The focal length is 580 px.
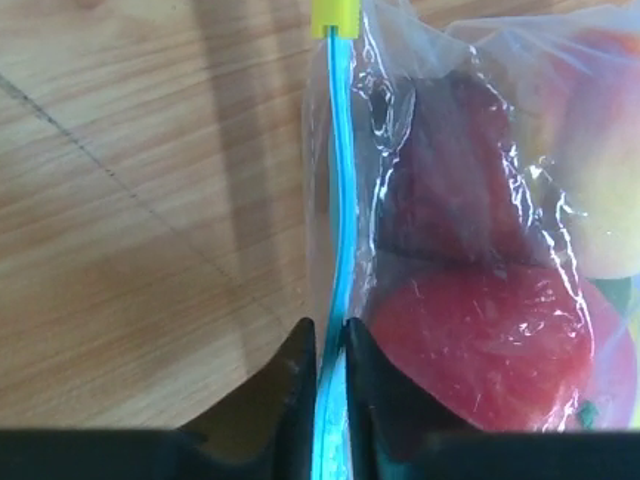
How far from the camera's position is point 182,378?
0.487ft

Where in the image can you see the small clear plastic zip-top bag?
(534, 87)

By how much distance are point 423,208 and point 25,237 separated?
0.330ft

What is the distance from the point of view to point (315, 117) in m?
0.160

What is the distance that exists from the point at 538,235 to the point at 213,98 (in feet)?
0.311

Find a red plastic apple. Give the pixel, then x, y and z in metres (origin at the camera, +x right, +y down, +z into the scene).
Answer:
(504, 338), at (0.048, 0.026, 0.147)

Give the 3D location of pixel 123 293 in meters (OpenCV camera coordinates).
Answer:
(-0.046, 0.013, 0.134)

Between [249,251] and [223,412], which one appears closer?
[223,412]

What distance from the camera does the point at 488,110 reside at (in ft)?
0.543

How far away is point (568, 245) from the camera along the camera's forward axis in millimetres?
161

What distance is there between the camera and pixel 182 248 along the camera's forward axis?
0.142m

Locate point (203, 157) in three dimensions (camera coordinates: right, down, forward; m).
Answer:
(-0.028, -0.020, 0.142)

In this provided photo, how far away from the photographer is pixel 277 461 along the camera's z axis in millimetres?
70

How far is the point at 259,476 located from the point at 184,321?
9.5cm

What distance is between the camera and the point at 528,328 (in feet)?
0.488

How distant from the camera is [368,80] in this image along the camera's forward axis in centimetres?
16.7

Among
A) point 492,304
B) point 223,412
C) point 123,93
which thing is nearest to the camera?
point 223,412

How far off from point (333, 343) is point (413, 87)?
8.2 centimetres

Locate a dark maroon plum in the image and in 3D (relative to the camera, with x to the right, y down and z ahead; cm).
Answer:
(453, 176), at (3.8, -1.8, 16.2)
